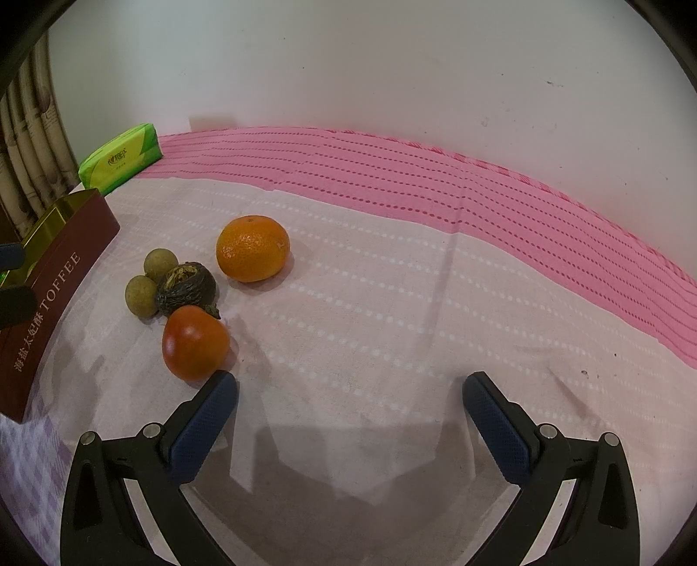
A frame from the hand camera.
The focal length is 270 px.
What depth does the camera see point (231, 145) at? [cm]
~27.6 cm
is the camera less than 50 cm away from point (455, 102)
Yes
Roughly how far is point (509, 326) from point (231, 145) in the actual scene? [cm]
~34.8 cm
Can you tell how far point (346, 440) is from the camera? [cm]
~9.8 cm
Seen from the camera, which is farther off, point (431, 512) or point (372, 79)?
Point (372, 79)
Depth reading at point (509, 326)? [cm]
~12.9 cm
For the log: distance between point (455, 102) and point (431, 512)? [cm]
~33.0 cm
